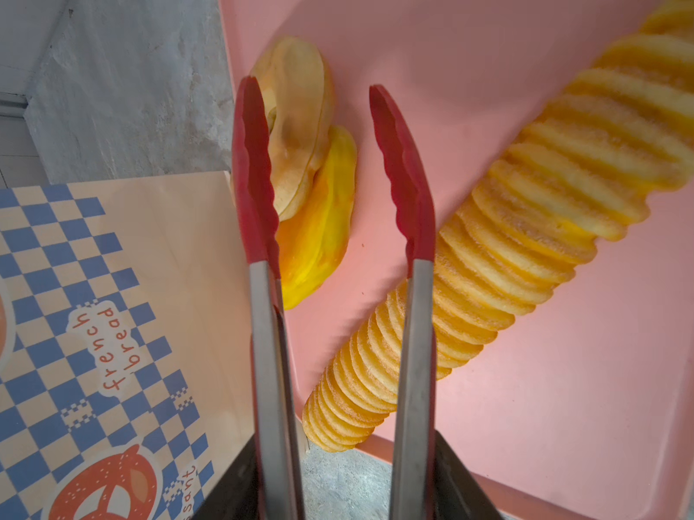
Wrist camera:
> Along the viewing direction, how far away is the baguette near (530, 252)? Give it in m.
Depth: 0.131 m.
> distance from camera to the spot at (550, 412)? Give it in m.
Around 0.169 m.
> What's the camera's distance to the spot at (93, 224)? Give it in m.
Maybe 0.190 m.
> How far is the doughnut near (300, 113) from me, looking through this camera? Give it in m.
I'd say 0.154 m.
> What's the range from the camera to the spot at (470, 248)? Give it in m.
The camera is 0.146 m from the spot at (470, 248).
> Estimate the distance from the camera to the spot at (393, 265). Give it in m.
Looks like 0.201 m.
> Let me know the depth of the spot at (574, 378). Give it in m.
The depth is 0.158 m.
